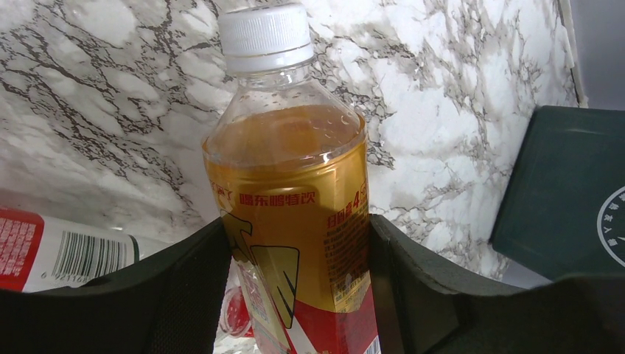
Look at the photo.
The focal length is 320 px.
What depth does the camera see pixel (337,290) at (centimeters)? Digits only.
12.9
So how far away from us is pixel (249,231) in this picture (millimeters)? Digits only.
114
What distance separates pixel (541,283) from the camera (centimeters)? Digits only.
68.8
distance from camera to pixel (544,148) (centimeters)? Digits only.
49.4
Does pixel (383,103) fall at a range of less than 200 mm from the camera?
No
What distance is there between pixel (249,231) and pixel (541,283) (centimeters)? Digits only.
79.8
